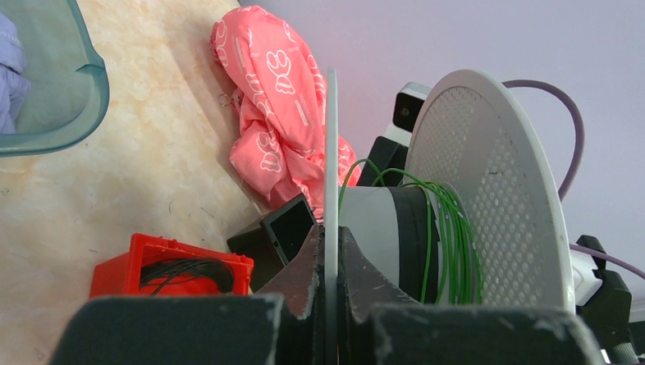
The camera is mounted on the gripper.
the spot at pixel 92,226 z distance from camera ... 13.6in.
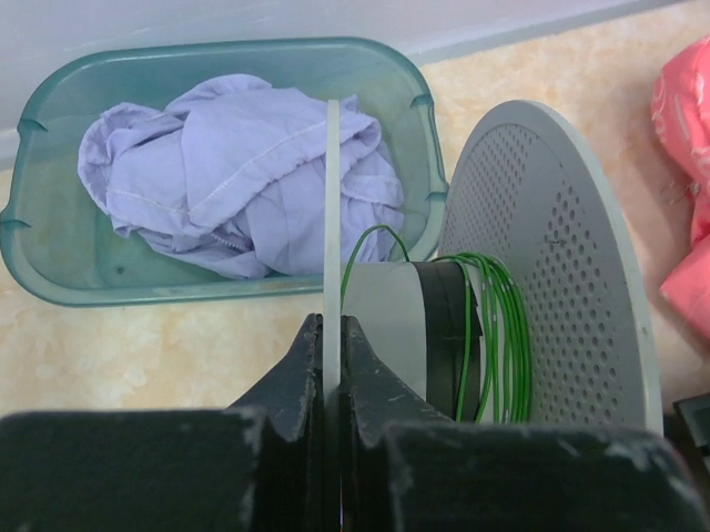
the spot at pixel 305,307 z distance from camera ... 17.4in.
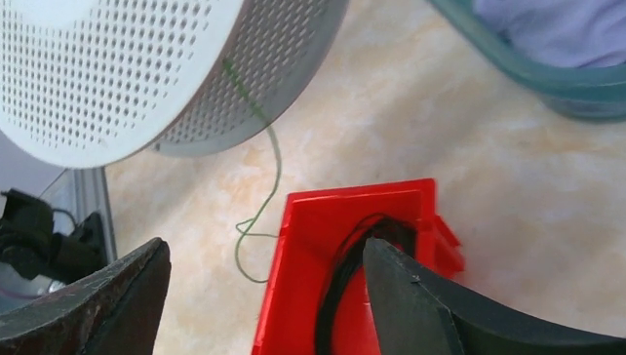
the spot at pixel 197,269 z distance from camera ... 18.5in.
